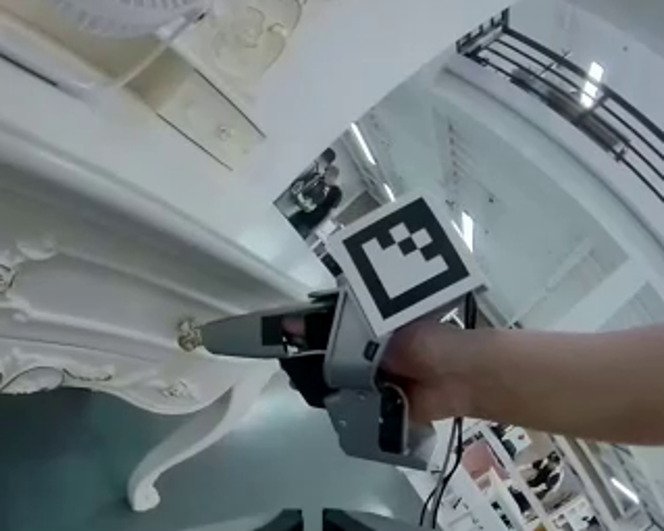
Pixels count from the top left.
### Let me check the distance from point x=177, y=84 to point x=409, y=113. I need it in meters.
4.158m.

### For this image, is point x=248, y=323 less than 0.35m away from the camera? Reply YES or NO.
YES.

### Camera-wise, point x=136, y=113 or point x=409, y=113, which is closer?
Point x=136, y=113.

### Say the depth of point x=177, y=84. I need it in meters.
0.398m.

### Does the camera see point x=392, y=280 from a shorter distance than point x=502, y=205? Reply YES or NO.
YES.

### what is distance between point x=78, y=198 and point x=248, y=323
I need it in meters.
0.129m.

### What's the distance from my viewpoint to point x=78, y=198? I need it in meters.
0.150m.

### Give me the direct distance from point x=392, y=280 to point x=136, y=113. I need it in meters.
0.357m.

